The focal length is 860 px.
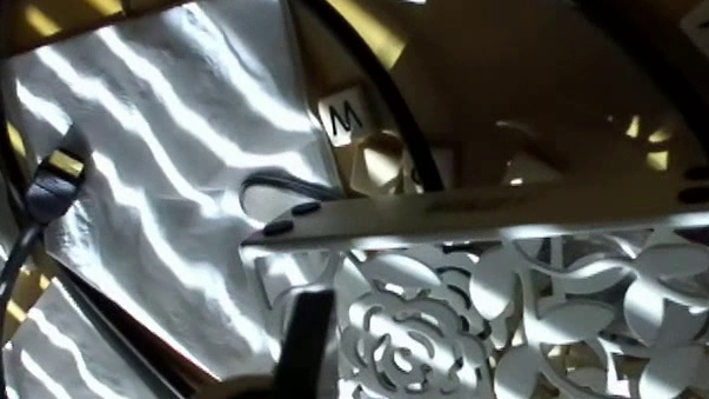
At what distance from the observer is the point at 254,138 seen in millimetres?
344

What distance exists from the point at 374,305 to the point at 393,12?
0.104m

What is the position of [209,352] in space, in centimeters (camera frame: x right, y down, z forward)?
(-6.4, 6.8, 38.6)

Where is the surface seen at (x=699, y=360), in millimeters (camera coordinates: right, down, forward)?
(97, 46, 236)

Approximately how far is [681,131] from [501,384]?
9.8 cm

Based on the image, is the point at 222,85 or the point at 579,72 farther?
the point at 222,85

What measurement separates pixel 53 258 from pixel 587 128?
0.261 m

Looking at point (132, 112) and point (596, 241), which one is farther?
point (132, 112)

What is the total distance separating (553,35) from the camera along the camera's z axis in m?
0.279

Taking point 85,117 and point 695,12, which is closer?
point 695,12

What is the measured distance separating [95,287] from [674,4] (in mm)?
283

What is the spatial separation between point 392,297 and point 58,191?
0.190 m

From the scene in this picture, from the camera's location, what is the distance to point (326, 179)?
0.336 metres

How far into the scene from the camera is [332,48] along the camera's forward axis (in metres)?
0.319

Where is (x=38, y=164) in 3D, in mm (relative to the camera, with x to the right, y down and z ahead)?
(-146, -16, 410)

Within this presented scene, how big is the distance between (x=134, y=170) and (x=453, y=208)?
0.166m

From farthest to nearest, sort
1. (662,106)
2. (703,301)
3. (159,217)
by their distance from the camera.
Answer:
1. (159,217)
2. (662,106)
3. (703,301)

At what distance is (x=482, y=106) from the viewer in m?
0.299

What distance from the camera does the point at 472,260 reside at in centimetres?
25.7

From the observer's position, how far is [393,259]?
26.9 centimetres

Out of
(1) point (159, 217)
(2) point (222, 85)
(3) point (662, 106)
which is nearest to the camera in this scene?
(3) point (662, 106)

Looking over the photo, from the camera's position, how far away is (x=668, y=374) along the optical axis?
243 millimetres

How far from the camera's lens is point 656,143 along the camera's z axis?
0.895 feet
